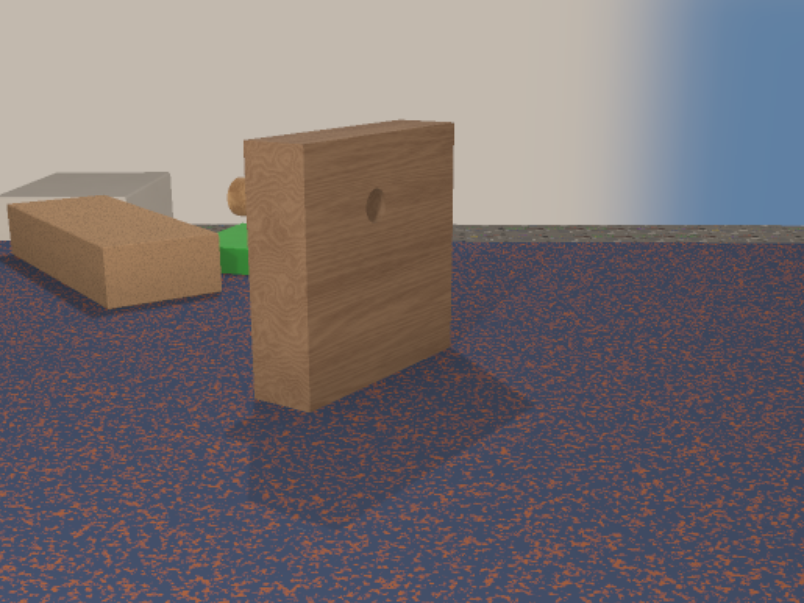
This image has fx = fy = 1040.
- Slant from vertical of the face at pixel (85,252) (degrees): 0
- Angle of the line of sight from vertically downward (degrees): 76
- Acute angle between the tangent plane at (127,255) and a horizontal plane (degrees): 90
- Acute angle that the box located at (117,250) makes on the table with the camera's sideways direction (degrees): 54
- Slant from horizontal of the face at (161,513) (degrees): 0
